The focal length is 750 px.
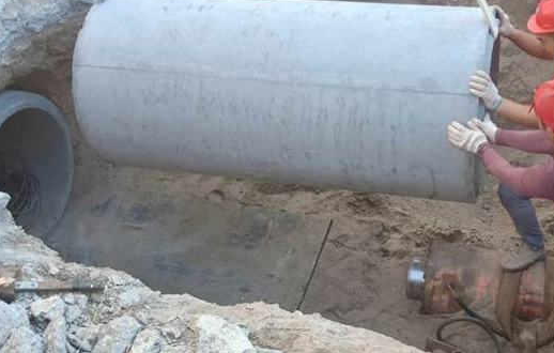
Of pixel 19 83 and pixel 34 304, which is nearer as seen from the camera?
pixel 34 304

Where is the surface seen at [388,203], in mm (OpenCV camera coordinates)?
(896, 219, 5939)

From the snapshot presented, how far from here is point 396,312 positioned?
5161mm

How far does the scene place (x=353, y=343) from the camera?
3425 mm

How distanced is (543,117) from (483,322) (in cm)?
185

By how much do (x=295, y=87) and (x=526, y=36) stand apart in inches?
54.8

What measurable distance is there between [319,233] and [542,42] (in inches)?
94.8

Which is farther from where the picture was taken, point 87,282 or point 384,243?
point 384,243

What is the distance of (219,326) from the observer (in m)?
3.38

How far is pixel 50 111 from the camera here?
18.2ft

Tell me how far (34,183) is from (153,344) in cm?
300

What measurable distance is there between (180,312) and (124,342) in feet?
1.12

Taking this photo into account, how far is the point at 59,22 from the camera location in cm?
529

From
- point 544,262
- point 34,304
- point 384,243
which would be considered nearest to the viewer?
point 34,304

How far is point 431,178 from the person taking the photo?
3941 millimetres

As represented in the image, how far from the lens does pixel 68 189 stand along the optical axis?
5.95 m

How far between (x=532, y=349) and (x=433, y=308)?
0.66 metres

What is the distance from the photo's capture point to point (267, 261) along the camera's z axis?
565cm

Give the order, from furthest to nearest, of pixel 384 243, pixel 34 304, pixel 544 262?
pixel 384 243
pixel 544 262
pixel 34 304

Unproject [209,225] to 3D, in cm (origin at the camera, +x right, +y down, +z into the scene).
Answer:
(-54, 39, 606)

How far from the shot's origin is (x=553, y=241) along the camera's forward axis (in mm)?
5341

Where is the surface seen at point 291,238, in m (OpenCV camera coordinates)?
(0.11, 0.48, 5.80)

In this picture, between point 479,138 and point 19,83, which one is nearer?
point 479,138
